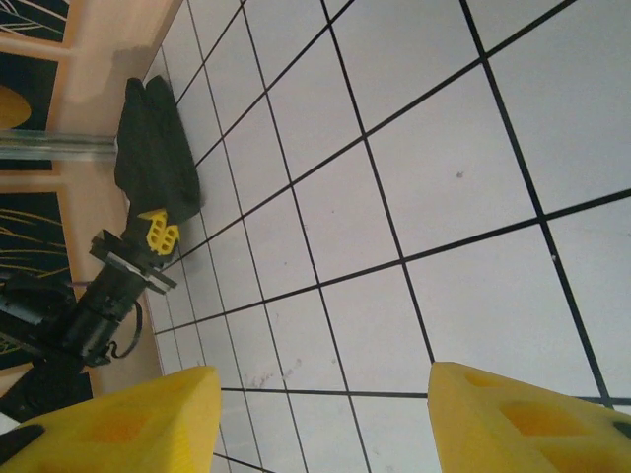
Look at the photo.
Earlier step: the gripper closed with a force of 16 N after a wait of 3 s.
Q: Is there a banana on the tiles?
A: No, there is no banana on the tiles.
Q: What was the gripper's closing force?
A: 16 N
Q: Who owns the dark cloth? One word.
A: Unknown; the photo can't show who owns it.
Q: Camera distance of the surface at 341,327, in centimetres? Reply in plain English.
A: The depth of the surface at 341,327 is 34.5 cm.
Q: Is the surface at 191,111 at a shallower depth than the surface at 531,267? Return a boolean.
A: false
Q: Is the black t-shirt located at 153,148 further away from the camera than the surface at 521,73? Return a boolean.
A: true
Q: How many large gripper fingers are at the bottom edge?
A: Two fingers
